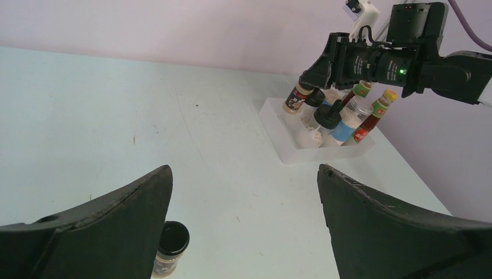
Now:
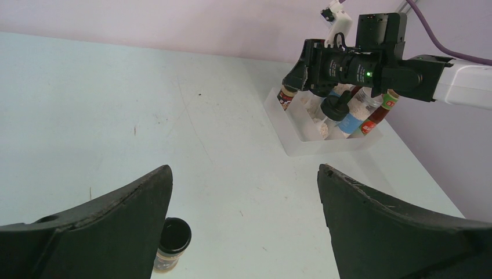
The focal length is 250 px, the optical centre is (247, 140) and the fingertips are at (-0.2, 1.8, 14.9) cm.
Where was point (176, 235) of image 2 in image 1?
[174, 238]
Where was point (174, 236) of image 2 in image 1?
[173, 238]
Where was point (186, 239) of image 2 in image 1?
[184, 241]
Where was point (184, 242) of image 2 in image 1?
[182, 244]
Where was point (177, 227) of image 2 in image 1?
[175, 230]
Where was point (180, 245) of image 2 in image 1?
[179, 247]
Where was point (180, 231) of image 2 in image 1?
[179, 234]
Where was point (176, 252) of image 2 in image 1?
[175, 254]
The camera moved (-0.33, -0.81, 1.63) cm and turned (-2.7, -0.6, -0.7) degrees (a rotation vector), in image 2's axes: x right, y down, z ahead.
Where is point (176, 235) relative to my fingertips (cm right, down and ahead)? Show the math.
Match in image 1: (174, 238)
Lens distortion: small, but the point shifts too little to triangulate reliably
Depth: about 28.1 cm
Right of the camera = (x - centre x) * depth / focal length = (176 - 247) * 28.1 / 250 = -8.0 cm
Down from the camera = (y - centre y) * depth / focal length = (235 - 140) * 28.1 / 250 = 10.7 cm
Offset = (right, down, depth) - fingertips = (-8.0, 10.7, 28.1) - (-0.2, 1.8, 14.9) = (-7.8, 8.9, 13.2) cm
Would the fingertips close on that exact spot? no
